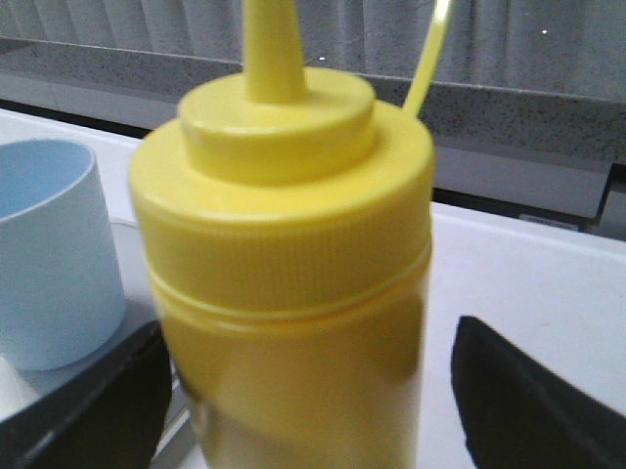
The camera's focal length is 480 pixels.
(1) Between the spot at (616, 162) and the spot at (17, 348), which is nearer the lens?
Solution: The spot at (17, 348) sits closer.
(2) Between the spot at (512, 177) and the spot at (585, 289), which is nearer the lens?
Solution: The spot at (585, 289) sits closer.
(3) Between the spot at (352, 393) and the spot at (589, 173), which is nearer the lens?
Solution: The spot at (352, 393) sits closer.
(4) Report the depth value at the spot at (589, 179). I need it in inches. A rough figure will do.
Solution: 13 inches.
(5) If you stretched a string from the spot at (616, 162) straight to the spot at (352, 393), how long would it be? I need it in inches. A rough figure will do.
Solution: approx 11 inches
